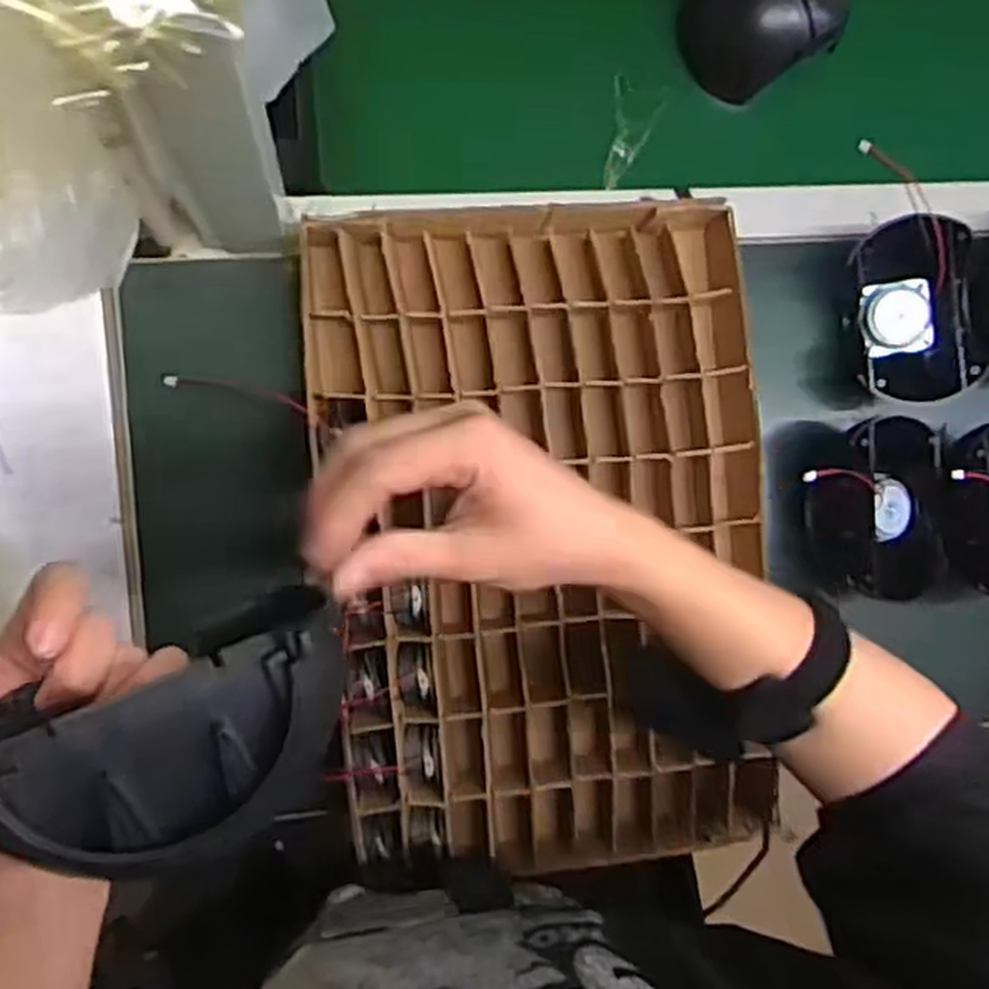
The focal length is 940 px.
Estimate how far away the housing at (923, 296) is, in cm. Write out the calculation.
Edge pixels: (916, 212), (916, 403)
Actual size ≈ 14.2 cm
Size in the image = 403 − 212 = 191 px
Distance = focal length × actual size / size in the image = 940 × 14.2 / 191 = 69.9 cm
